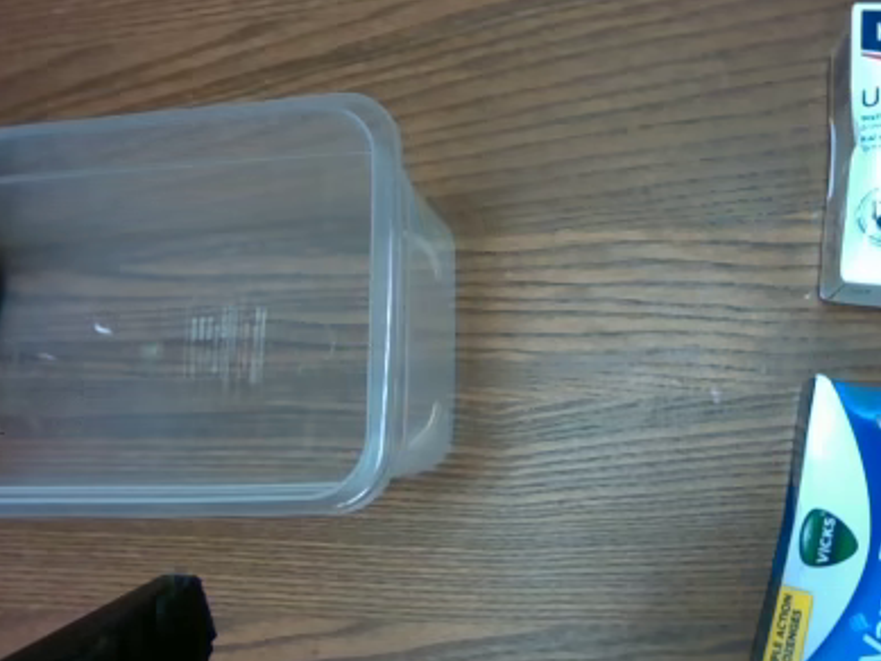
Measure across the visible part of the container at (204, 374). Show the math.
Physical size ≈ 13.5 cm
Opposite edges: (142, 114), (142, 514)
Apparent size = 514 − 114 = 400 px
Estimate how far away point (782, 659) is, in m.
0.249
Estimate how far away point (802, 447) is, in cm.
26.4
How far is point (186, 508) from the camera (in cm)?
24.1
